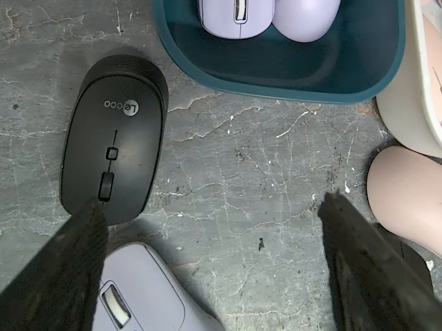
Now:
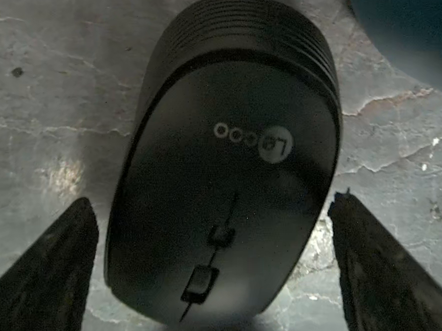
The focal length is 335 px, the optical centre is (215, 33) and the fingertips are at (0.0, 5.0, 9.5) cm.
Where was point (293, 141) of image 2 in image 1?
[138, 105]
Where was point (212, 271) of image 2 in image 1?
[111, 175]
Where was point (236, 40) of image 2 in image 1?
[114, 70]
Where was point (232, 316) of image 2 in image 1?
[127, 210]
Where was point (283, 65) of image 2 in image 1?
[132, 76]
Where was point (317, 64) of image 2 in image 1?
[154, 79]
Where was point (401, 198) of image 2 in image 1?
[219, 150]
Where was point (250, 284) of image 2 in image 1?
[130, 182]
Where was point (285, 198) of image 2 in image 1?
[138, 130]
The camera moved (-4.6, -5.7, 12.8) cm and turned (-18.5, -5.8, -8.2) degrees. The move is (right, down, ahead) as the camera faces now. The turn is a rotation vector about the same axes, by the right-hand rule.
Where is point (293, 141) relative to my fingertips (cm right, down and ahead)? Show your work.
Match in image 1: (138, 105)
Lens distortion: small
Without the rotation = (138, 105) rotated by (18.5, 5.8, 8.2) degrees = (172, -13)
Disparity in y = -13 − 141 = -154 px
Pixels from centre = -13 − 33 = -46 px
Depth = (focal length × move down − pixels from centre × move ahead) / disparity = (335 × (-5.7) − (-46) × 12.8) / (-154) = (-1909.5 − (-588.8)) / (-154) = -1320.7 / (-154) = 8.6 cm
Right of the camera ≈ 2.0 cm
Down from the camera ≈ 2.6 cm
Offset = (right, down, depth) − fingertips = (2.0, 2.6, 8.6) − (0.0, 5.0, 9.5) = (2.0, -2.4, -0.9) cm
Between the fingers? no
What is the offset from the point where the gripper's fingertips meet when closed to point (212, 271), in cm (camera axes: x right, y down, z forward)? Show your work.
Match in image 1: (111, 175)
Lens distortion: small
Without the rotation = (111, 175) rotated by (18.5, 5.8, 8.2) degrees = (143, 45)
Disparity in y = 45 − 271 = -226 px
Pixels from centre = 45 − 33 = 12 px
Depth = (focal length × move down − pixels from centre × move ahead) / disparity = (335 × (-5.7) − 12 × 12.8) / (-226) = (-1909.5 − 153.6) / (-226) = -2063.1 / (-226) = 9.1 cm
Right of the camera ≈ -0.1 cm
Down from the camera ≈ 6.1 cm
Offset = (right, down, depth) − fingertips = (-0.1, 6.1, 9.1) − (0.0, 5.0, 9.5) = (-0.1, 1.1, -0.4) cm
Between the fingers? yes
